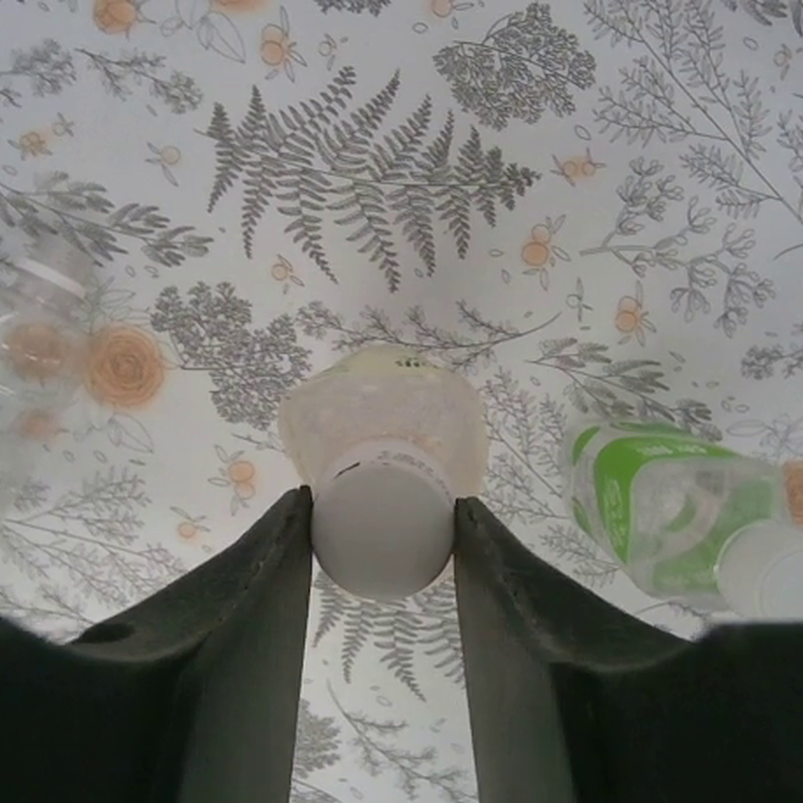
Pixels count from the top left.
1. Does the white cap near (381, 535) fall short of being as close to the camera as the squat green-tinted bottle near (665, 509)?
no
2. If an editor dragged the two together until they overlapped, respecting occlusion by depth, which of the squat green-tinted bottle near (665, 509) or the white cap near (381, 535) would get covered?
the squat green-tinted bottle
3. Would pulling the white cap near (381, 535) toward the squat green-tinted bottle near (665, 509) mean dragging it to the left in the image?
no
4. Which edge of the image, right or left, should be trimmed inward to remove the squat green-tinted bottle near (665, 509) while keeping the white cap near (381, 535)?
right
